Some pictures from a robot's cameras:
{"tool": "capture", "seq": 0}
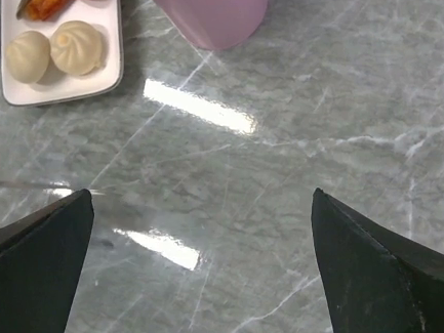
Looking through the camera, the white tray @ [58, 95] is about 44 centimetres away.
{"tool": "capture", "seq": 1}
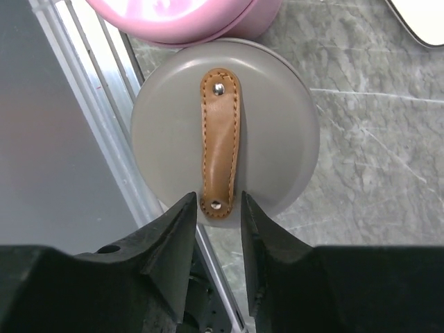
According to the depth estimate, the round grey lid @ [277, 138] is 14 centimetres from the camera.
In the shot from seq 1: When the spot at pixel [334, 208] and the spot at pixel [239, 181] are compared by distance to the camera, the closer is the spot at pixel [239, 181].
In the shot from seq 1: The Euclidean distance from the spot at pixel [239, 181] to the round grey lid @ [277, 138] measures 3 centimetres.
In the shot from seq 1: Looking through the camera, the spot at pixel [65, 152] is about 37 centimetres away.
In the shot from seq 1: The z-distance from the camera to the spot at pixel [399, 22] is 24 centimetres.
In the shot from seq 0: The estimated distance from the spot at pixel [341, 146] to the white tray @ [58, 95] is 31 centimetres.
